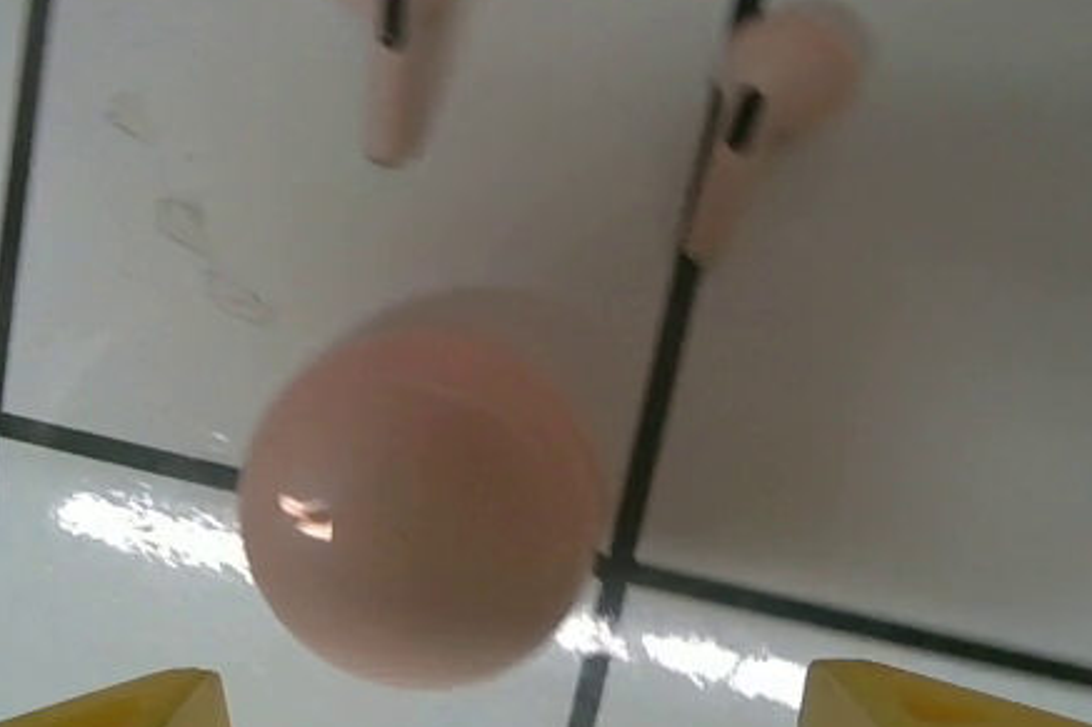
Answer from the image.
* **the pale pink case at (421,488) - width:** 0.051m.
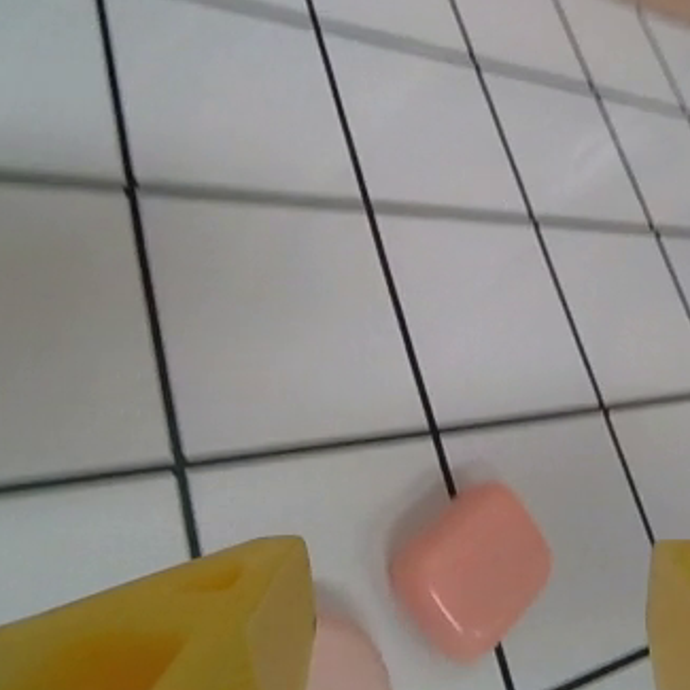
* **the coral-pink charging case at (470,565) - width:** 0.056m.
